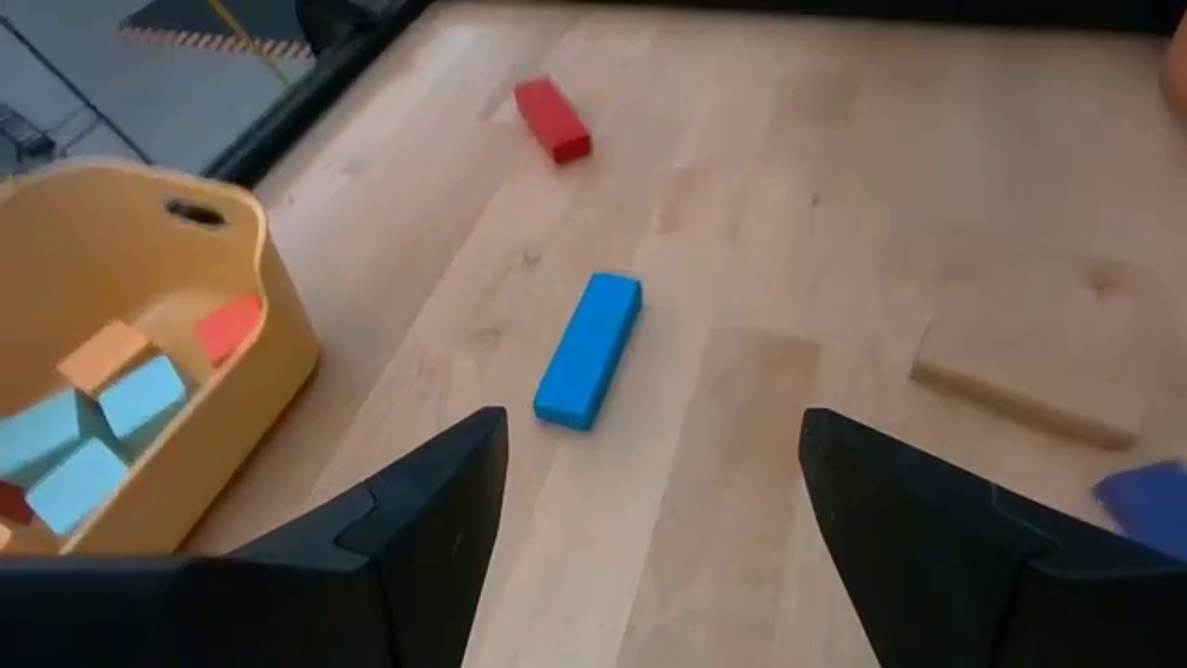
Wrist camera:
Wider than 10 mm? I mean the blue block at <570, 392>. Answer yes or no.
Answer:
Yes.
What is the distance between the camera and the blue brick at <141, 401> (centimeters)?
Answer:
The depth is 24.4 cm.
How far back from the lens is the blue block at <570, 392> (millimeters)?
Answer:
Estimated at 248 mm.
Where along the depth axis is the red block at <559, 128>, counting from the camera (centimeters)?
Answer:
About 35.8 cm from the camera.
